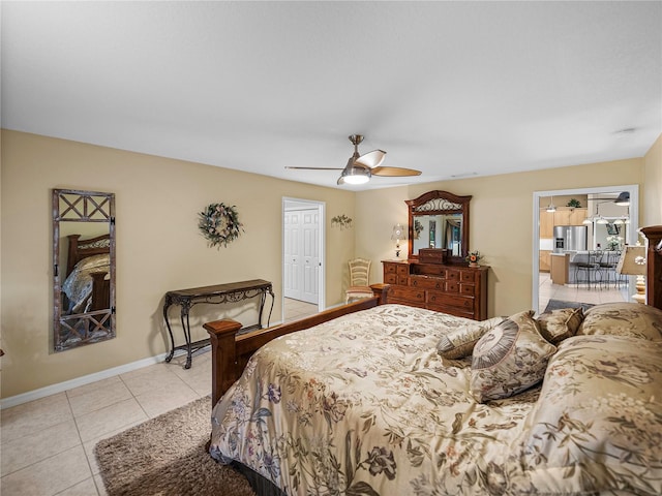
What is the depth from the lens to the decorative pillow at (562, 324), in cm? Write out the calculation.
Edges: (535, 320), (583, 319)
Actual size across the view ≈ 24.9 cm
Size in pixels = √((583 - 535)² + (320 - 319)²) = 48 px
Focal length ≈ 290 px
Distance from the camera = focal length · actual size / size in pixels = 290 · 24.9 / 48 = 150.4 cm
